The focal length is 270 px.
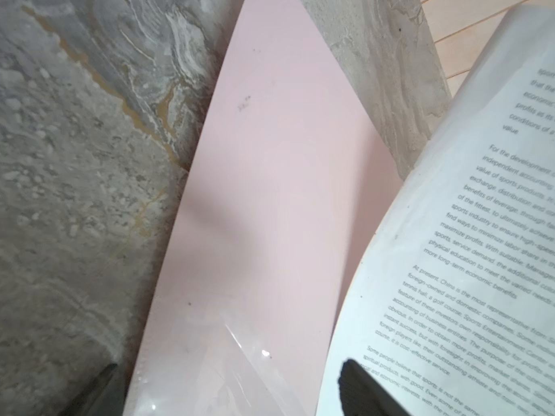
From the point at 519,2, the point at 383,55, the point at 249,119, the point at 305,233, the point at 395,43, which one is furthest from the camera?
the point at 519,2

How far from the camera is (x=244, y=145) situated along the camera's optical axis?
13.8 centimetres

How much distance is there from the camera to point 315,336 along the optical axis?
17.7 centimetres

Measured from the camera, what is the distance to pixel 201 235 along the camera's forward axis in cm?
11.6

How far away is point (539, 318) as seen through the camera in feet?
0.612

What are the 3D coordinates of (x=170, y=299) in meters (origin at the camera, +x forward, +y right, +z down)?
(0.102, -0.044, 0.035)

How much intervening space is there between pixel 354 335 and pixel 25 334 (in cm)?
18.6

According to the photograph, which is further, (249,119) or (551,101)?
(551,101)

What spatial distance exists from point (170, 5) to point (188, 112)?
4.1 cm

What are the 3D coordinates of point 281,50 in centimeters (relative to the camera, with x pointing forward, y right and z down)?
(16.5, 0.0, -8.5)

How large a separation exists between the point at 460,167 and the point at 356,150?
67 millimetres

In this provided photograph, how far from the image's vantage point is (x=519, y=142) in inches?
7.15

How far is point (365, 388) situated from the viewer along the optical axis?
0.265ft

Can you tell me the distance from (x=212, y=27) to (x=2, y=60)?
0.086 meters

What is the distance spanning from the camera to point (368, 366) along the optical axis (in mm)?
198

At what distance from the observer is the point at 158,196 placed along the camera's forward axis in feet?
0.337

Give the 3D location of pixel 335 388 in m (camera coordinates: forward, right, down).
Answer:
(0.185, 0.037, 0.113)

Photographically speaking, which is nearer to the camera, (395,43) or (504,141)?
(504,141)

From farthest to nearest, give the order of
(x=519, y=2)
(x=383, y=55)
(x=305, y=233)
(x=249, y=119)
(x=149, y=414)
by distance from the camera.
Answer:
(x=519, y=2), (x=383, y=55), (x=305, y=233), (x=249, y=119), (x=149, y=414)

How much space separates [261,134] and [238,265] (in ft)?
0.215

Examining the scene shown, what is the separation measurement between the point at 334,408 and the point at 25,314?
18.4cm

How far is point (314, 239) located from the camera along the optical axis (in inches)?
7.04

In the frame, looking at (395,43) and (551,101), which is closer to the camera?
(551,101)
